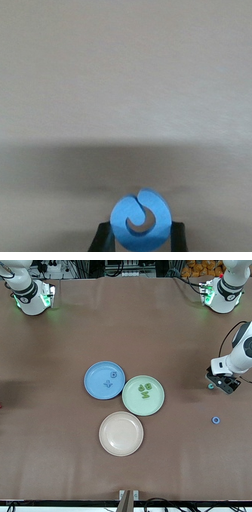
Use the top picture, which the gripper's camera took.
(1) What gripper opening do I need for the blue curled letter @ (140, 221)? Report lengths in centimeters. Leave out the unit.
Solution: 3.0
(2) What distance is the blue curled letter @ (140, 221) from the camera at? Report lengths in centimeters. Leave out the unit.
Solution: 14.6
